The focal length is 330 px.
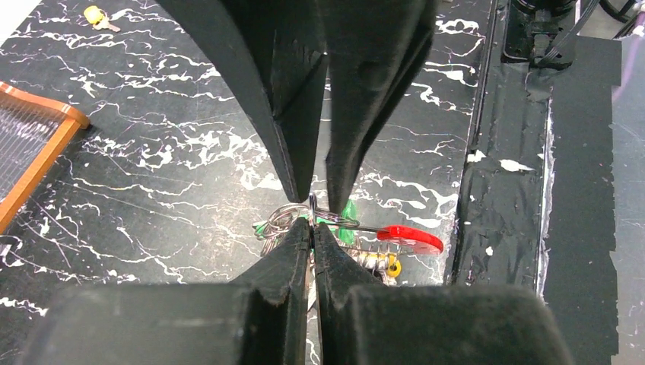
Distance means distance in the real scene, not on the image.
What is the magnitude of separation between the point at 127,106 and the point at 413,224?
0.377 m

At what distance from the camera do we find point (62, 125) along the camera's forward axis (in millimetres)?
387

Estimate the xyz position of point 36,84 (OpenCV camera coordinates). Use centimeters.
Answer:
(-39.9, -14.5, 46.2)

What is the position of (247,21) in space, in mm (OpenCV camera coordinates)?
(-17, -42, 83)

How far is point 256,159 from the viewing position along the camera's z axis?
357 mm

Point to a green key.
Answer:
[347, 234]

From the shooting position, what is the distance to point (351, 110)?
9.1 centimetres

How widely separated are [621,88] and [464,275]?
25.9 centimetres

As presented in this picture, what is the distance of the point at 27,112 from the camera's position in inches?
16.89

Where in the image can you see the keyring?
(283, 220)

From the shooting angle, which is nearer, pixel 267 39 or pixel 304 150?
pixel 267 39

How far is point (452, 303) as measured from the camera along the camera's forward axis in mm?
32

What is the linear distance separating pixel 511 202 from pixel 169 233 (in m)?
0.333

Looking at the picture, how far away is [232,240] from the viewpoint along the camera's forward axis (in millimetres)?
322

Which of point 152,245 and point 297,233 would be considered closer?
point 297,233

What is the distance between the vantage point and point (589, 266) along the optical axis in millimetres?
267

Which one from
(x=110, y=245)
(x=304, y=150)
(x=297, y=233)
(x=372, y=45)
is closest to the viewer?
(x=372, y=45)

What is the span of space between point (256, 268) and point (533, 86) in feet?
1.258

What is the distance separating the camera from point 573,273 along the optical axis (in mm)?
267
